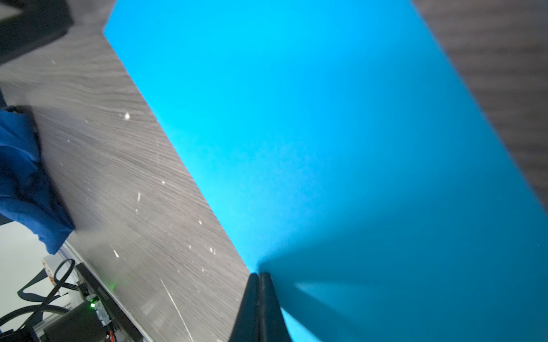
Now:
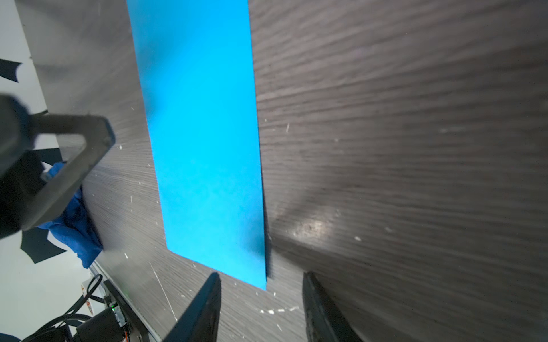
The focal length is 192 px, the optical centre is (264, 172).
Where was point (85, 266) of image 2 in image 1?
[51, 252]
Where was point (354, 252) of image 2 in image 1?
out of view
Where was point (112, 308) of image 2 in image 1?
[92, 303]
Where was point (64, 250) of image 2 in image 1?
[14, 221]
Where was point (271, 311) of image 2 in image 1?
out of view
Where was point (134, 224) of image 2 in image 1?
[139, 228]
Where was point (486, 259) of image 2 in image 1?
out of view
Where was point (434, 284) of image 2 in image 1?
out of view
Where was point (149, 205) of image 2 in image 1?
[178, 219]
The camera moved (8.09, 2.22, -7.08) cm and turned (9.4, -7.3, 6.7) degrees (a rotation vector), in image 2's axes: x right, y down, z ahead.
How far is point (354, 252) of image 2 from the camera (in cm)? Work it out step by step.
Match in image 1: out of view, so can't triangulate
Estimated depth ≈ 7.8 cm
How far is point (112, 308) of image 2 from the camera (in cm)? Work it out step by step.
Match in image 1: (92, 303)
Lens distortion: small, but non-square pixels can throw off triangulation
Estimated depth ≈ 35.6 cm
